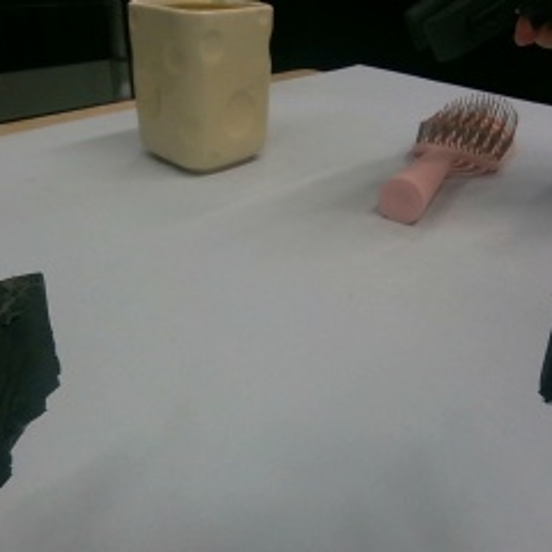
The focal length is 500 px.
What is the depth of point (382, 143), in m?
0.449
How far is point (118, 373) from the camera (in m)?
0.203
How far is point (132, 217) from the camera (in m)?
0.315
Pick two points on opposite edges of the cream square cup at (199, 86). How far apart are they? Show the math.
Real size ≈ 9.8 cm
Endpoints: (134, 86), (267, 86)
Size in the image = 267 − 134 = 133 px
